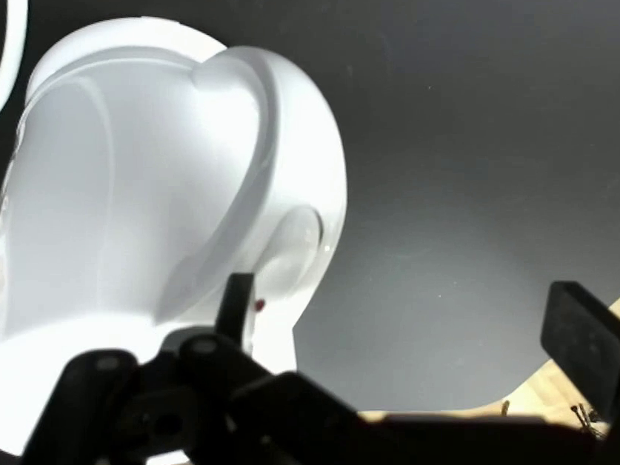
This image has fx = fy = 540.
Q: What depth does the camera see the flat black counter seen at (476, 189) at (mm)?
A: ~399 mm
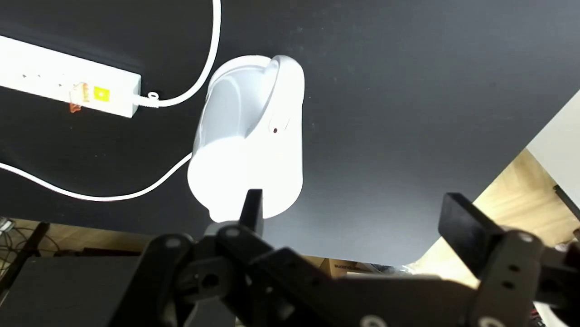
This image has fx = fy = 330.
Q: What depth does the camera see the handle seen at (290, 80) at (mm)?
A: ~320 mm
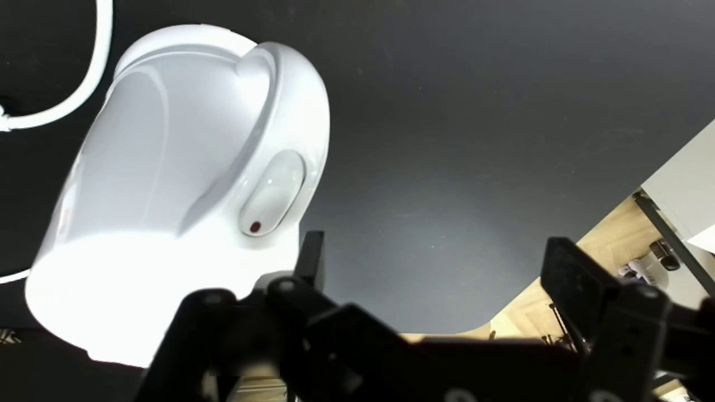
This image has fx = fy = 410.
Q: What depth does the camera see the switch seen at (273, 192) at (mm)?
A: ~177 mm
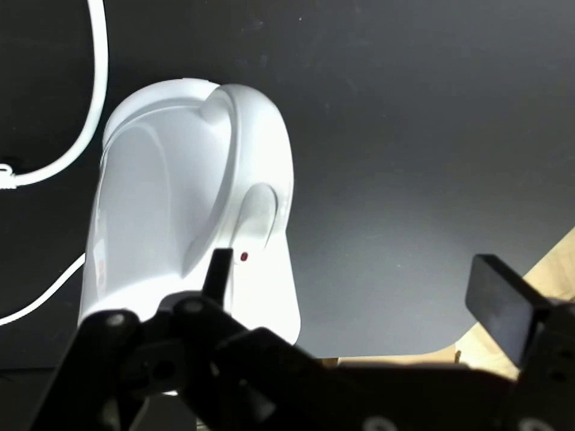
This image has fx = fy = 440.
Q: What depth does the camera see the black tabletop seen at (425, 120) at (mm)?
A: ~384 mm
